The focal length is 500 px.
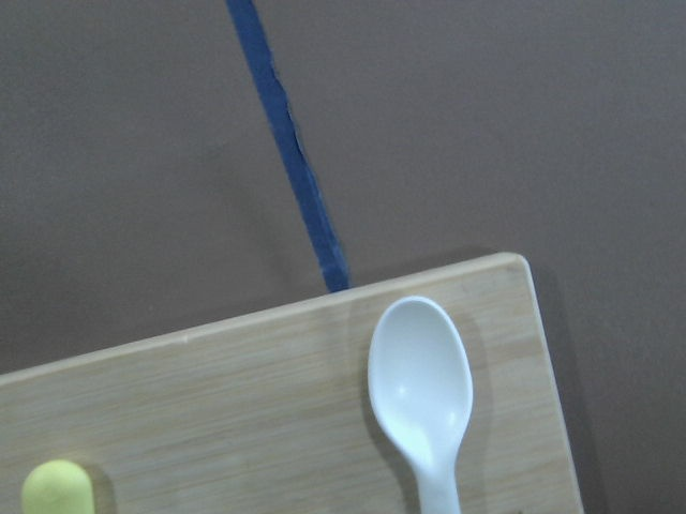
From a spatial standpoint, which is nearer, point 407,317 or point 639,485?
point 407,317

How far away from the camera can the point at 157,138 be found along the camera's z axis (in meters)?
0.18

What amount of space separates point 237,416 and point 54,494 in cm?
6.4

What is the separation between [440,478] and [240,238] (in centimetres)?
10.6

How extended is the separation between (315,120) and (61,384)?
12.8 cm

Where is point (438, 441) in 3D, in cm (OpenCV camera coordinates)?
(3.1, 5.8, 16.0)

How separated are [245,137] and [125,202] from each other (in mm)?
50

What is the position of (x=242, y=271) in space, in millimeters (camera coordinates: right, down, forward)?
(-37, 4, 184)

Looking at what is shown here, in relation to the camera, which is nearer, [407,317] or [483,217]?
[407,317]

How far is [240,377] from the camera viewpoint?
169 millimetres

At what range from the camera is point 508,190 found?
18.5cm

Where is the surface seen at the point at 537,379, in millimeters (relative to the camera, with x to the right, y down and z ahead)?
(66, 41, 171)

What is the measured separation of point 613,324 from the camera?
0.19 metres

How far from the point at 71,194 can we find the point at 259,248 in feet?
0.24

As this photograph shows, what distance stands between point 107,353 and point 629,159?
0.20m

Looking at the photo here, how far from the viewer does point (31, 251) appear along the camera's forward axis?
183 millimetres

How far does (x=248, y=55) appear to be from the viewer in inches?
7.18

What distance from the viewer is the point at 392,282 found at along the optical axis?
17.2 cm

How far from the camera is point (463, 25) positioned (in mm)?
183

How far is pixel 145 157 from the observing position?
0.18 metres
